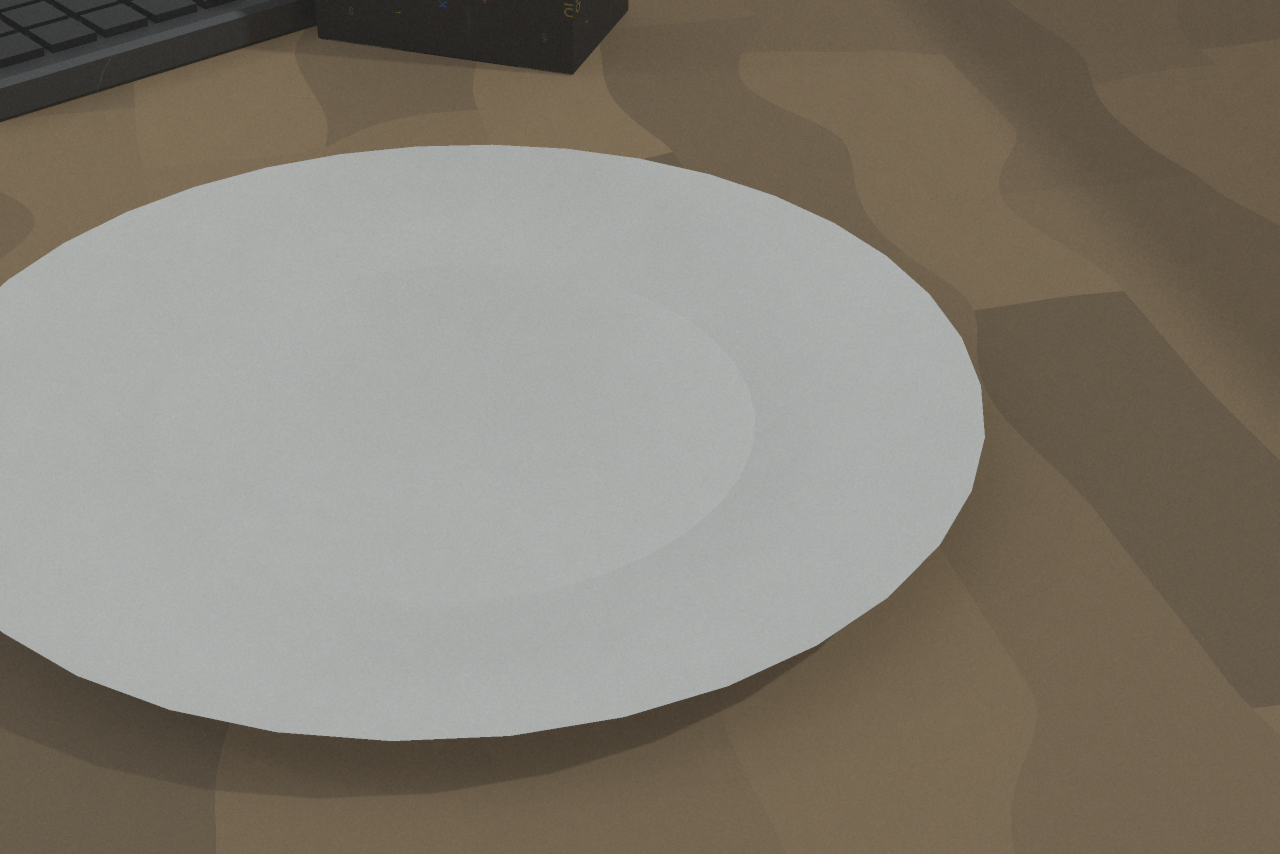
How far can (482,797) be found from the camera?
0.388 m

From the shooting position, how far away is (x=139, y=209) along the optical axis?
1.828ft

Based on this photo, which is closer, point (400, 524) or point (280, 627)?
point (280, 627)

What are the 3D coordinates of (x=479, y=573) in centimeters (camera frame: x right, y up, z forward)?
(-3.5, -3.2, 44.0)

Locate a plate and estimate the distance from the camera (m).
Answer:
(465, 441), 0.482 m

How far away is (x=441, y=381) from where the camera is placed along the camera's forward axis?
0.504m

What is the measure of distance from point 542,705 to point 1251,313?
0.841 ft

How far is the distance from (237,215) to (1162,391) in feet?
0.841

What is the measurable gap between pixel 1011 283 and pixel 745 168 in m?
0.100

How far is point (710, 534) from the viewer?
0.449 meters

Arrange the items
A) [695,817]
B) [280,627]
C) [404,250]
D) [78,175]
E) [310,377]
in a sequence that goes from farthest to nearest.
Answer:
1. [78,175]
2. [404,250]
3. [310,377]
4. [280,627]
5. [695,817]

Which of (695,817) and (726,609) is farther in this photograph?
(726,609)

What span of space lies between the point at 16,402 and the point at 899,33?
0.354 m

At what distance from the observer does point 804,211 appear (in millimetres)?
560

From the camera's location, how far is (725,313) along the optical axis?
0.529 meters

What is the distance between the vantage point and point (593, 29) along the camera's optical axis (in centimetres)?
68.1

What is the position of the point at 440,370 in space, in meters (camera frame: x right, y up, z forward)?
(-0.051, 0.014, 0.509)

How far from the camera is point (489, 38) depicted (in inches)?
26.45
